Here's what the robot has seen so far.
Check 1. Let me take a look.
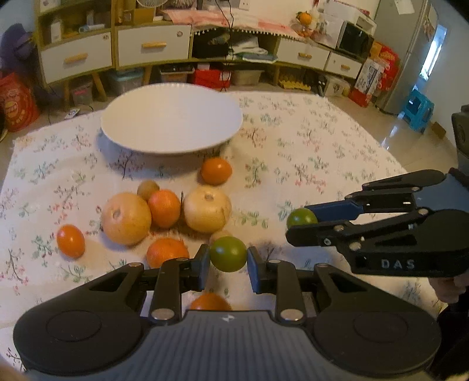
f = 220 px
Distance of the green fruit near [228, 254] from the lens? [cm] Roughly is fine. 15
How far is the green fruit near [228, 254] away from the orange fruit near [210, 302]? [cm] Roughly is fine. 4
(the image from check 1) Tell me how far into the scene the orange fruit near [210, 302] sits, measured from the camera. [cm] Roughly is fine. 16
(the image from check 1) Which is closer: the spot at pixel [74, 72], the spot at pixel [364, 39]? spot at pixel [74, 72]
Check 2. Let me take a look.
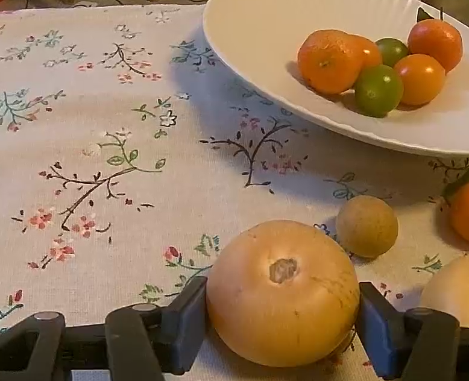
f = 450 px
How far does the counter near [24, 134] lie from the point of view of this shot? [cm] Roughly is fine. 22
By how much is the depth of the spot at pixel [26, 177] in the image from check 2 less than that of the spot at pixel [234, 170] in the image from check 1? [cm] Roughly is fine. 10
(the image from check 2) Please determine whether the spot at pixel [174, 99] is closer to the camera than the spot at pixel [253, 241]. no
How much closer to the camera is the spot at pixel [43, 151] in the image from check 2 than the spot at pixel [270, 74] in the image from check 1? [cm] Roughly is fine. 115
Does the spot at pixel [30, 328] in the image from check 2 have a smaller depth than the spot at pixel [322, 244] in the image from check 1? yes
